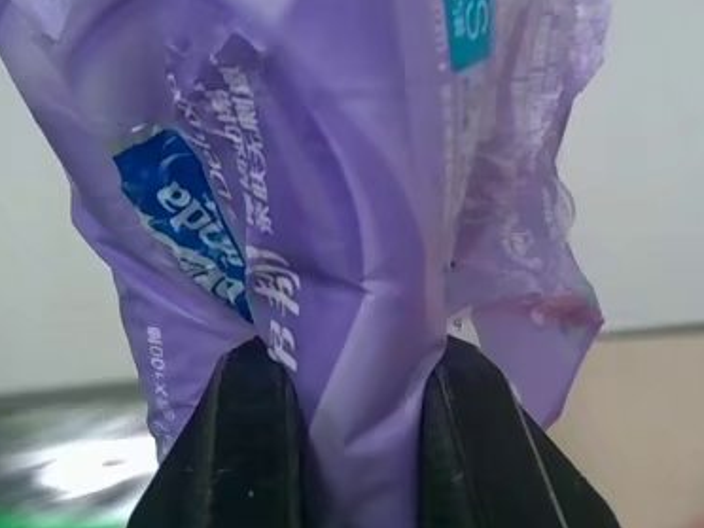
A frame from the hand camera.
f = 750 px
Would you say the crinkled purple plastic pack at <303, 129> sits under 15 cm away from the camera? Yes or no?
Yes.
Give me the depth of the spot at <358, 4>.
Its depth is about 6.4 cm.
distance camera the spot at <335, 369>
Roughly 7.2 cm.
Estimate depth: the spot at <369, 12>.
The depth is 6.5 cm.
